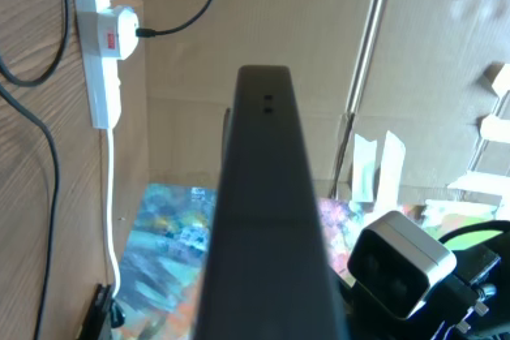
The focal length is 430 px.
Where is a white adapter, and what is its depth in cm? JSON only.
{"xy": [107, 25], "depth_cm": 46.0}
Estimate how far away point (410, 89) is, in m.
0.873
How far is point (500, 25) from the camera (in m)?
0.802
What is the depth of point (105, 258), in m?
0.648
